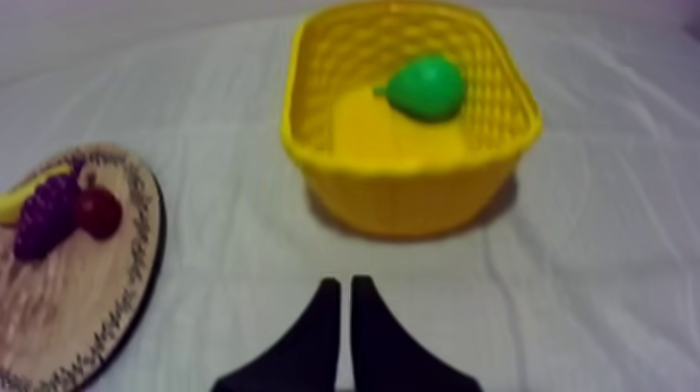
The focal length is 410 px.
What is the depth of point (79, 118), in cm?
45.8
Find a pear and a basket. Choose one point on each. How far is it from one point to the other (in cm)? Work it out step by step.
Pear: at (424, 92), depth ≈ 37.8 cm
Basket: at (399, 195), depth ≈ 26.0 cm
Difference in the image plane ≈ 10.6 cm
Depth difference = 37.8 − 26.0 = 11.8 cm
Total distance = √(difference in the image plane² + depth difference²) = √(10.6² + 11.8²) = 15.9 cm
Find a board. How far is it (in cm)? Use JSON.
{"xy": [74, 295], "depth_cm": 30.3}
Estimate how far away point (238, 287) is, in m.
0.311
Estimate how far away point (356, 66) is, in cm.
40.8
